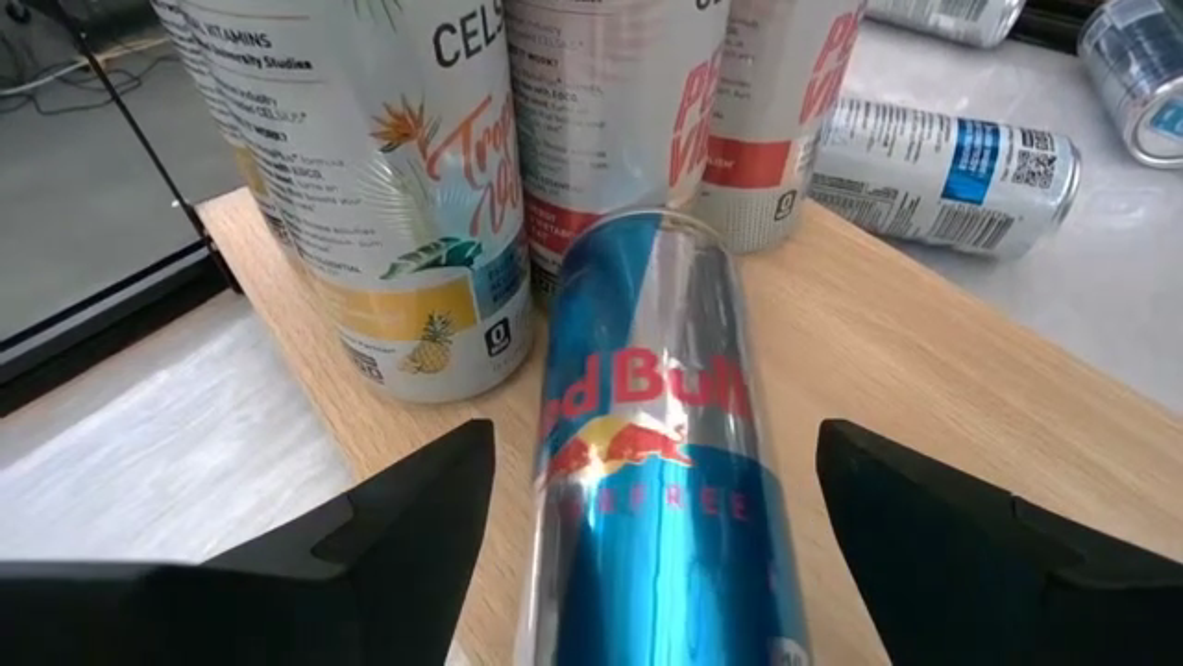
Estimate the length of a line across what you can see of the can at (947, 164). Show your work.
Actual span ~ 5.3 cm
Edge pixels: (934, 243), (955, 119)
Apparent span = sqrt((955 - 934)**2 + (243 - 119)**2) = 126 px
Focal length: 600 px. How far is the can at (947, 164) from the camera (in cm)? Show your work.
Depth = focal length * actual span / apparent span = 600 * 5.3 / 126 = 25.2 cm
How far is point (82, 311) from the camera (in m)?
0.235
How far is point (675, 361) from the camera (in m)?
0.114
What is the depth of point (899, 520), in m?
0.081
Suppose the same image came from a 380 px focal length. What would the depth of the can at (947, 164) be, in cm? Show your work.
Depth = focal length * actual span / apparent span = 380 * 5.3 / 126 = 16.0 cm
